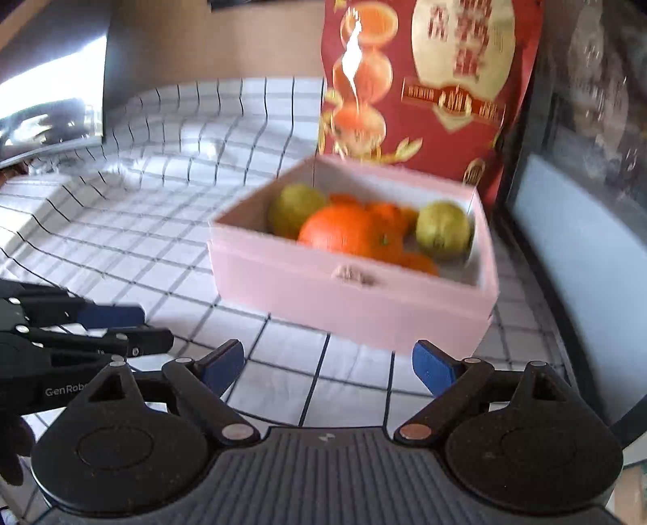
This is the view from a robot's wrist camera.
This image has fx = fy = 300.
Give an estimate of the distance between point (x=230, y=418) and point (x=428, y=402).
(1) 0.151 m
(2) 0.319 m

1

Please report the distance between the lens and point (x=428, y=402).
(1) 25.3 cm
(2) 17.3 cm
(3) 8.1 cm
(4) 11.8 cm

2

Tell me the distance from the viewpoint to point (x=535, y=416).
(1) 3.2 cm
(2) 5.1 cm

2

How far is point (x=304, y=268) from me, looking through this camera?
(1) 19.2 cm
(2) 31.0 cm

1

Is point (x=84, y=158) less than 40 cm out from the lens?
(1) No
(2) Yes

1

